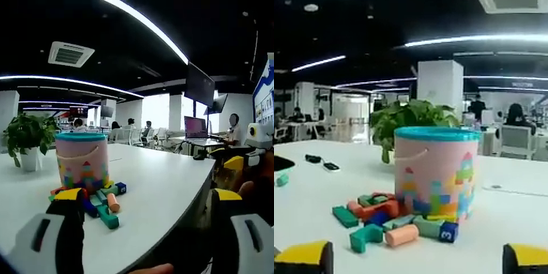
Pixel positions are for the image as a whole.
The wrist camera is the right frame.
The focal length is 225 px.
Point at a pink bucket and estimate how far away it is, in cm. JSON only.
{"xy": [436, 172], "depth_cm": 44.8}
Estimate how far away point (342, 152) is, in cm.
129.7
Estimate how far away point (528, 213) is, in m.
0.500
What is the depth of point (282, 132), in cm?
544.4
